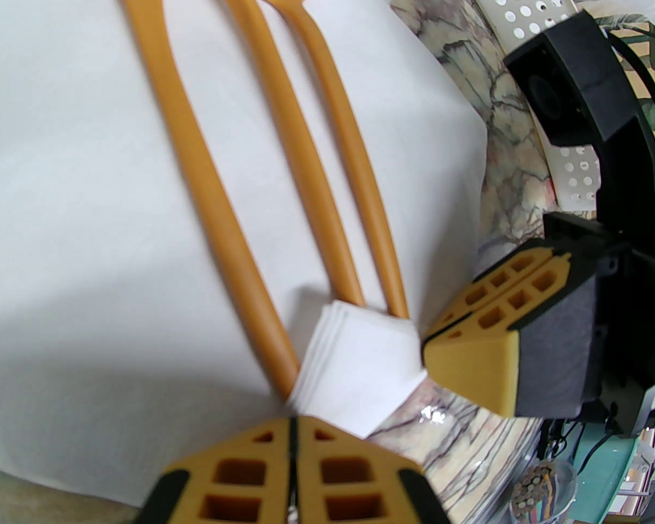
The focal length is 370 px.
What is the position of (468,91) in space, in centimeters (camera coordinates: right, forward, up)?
(7.9, 17.0, 9.2)

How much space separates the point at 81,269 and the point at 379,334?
8.2 cm

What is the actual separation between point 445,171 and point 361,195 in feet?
0.20

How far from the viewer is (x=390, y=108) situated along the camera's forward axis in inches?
4.86

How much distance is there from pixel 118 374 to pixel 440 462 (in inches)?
5.96

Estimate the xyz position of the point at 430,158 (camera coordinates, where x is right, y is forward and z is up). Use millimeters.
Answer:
(42, 138, 41)

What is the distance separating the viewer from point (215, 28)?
80 mm

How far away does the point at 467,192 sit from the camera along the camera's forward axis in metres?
0.16

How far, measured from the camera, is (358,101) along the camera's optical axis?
112mm

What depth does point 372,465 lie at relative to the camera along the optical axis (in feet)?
0.21

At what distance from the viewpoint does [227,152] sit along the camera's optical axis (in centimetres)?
8.3

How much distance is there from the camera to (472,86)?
174mm

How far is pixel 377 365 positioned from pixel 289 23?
110 millimetres

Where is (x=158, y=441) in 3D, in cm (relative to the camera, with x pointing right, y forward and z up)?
(-3.9, 7.0, -4.3)

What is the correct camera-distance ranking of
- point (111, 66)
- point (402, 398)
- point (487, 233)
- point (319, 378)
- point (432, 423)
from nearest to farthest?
point (111, 66) < point (319, 378) < point (402, 398) < point (432, 423) < point (487, 233)

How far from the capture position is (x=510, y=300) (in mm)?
112

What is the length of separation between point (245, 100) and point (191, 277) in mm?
47

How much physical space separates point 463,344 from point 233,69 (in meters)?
0.11

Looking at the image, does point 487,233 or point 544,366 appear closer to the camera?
point 544,366

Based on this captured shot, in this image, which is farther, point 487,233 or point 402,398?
point 487,233

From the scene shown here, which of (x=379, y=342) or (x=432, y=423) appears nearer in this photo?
(x=379, y=342)

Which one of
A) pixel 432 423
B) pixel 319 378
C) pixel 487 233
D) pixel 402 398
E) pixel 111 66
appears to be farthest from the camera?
pixel 487 233

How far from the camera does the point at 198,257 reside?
78 millimetres
